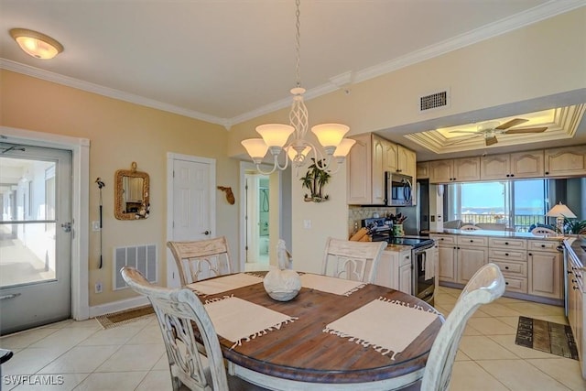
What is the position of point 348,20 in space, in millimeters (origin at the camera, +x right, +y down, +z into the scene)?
(432, -1363, 2229)

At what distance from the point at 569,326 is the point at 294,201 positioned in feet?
10.8

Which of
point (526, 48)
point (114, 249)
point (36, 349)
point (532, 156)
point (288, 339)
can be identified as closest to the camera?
point (288, 339)

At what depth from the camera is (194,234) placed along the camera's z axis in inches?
170

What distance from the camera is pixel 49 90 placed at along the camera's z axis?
3.12 meters

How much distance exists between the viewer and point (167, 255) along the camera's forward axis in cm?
402

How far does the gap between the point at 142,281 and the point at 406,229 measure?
4387 mm

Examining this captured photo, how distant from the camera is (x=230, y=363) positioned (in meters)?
1.07

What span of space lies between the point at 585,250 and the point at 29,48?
17.8 ft

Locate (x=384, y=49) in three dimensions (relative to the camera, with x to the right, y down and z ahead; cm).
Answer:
(85, -135, 265)

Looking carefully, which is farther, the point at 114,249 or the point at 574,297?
the point at 114,249

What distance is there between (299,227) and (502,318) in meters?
2.58

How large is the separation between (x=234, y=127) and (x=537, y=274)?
4854 mm

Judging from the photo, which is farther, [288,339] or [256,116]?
[256,116]

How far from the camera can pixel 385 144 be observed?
3.46 meters

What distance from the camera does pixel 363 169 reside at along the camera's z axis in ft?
10.7

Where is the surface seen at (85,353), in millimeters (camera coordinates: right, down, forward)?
(-1835, 1401, 2529)

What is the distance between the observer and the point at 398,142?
12.1 feet

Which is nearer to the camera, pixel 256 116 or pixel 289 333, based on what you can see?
pixel 289 333

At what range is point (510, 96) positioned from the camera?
2248mm

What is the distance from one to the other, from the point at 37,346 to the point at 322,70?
3.87 metres

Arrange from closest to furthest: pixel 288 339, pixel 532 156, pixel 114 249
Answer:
pixel 288 339, pixel 114 249, pixel 532 156

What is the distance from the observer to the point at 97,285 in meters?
3.42
